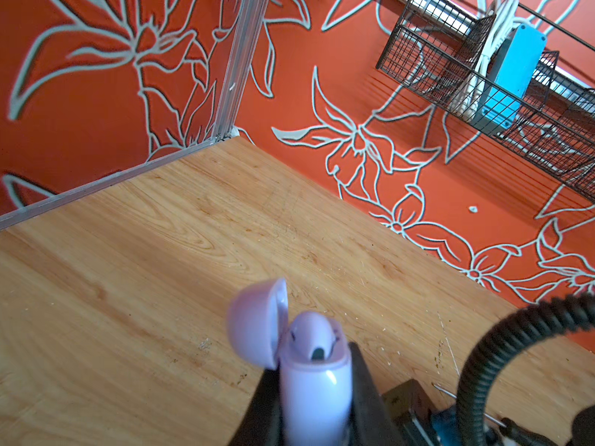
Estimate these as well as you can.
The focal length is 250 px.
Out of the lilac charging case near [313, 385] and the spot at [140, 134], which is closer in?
the lilac charging case near [313, 385]
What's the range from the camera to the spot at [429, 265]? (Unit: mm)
562 millimetres
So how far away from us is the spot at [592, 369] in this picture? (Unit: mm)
526 millimetres
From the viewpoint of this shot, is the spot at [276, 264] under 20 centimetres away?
no
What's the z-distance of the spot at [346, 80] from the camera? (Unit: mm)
527 millimetres
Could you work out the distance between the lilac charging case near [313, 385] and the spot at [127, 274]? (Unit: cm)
28.3 centimetres
